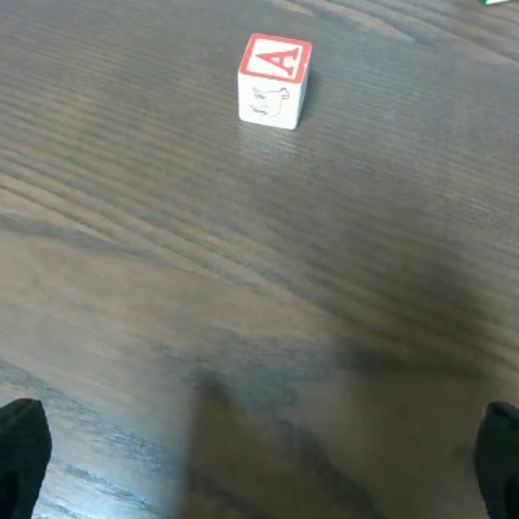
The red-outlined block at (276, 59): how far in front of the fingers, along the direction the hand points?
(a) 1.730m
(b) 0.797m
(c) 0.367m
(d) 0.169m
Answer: (d) 0.169m
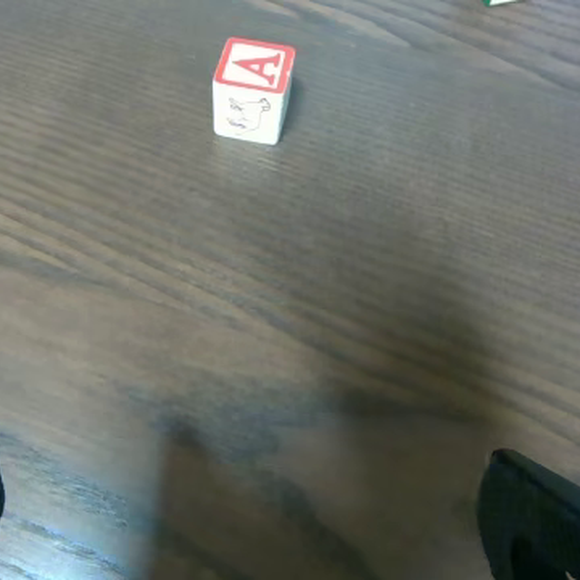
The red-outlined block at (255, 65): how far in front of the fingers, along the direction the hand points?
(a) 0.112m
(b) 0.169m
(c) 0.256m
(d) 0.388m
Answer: (b) 0.169m
